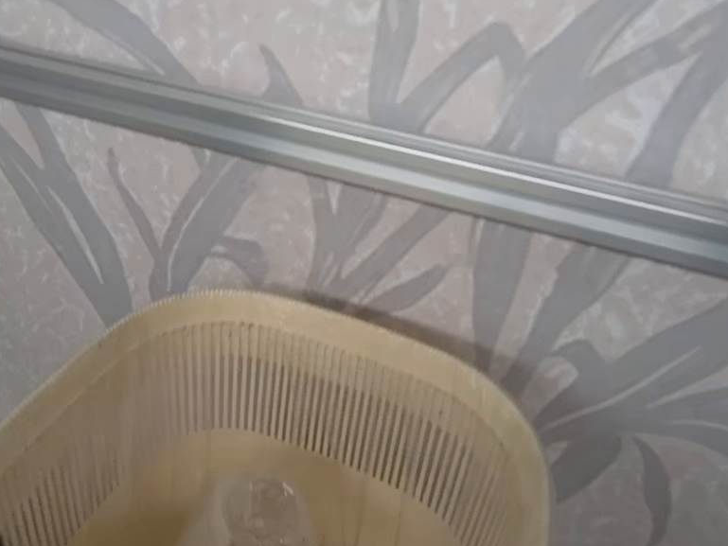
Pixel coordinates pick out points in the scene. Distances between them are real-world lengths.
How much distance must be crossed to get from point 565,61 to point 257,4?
0.192 metres

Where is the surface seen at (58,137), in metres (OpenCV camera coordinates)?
(-0.249, -0.103, 0.494)

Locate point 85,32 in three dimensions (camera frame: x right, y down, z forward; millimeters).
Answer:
(-205, -165, 443)

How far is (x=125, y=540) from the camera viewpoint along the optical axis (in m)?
0.413

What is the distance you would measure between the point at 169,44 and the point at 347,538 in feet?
1.134

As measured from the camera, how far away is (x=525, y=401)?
0.485 m

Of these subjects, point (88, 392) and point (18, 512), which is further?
point (88, 392)

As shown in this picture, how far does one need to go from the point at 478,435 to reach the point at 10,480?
24.1cm

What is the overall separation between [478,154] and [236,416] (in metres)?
0.228

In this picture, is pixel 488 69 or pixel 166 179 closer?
pixel 488 69

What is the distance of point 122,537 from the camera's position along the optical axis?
40.9 cm

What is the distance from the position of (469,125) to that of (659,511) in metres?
0.301

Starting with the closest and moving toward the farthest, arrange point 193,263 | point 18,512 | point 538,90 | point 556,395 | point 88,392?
point 18,512
point 88,392
point 538,90
point 556,395
point 193,263

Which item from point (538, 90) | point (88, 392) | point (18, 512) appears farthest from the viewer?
point (538, 90)

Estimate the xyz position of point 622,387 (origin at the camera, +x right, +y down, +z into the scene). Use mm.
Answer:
(172, 71, 456)

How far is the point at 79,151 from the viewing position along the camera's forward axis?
0.495 meters

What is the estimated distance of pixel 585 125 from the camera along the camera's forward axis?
14.93 inches

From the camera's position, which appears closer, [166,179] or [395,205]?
[395,205]

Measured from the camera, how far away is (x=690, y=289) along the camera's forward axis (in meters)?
0.411

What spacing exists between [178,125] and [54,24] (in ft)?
0.433

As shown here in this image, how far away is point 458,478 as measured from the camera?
15.37 inches

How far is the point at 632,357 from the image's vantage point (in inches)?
17.45

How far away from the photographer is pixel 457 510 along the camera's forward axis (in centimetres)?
39.6
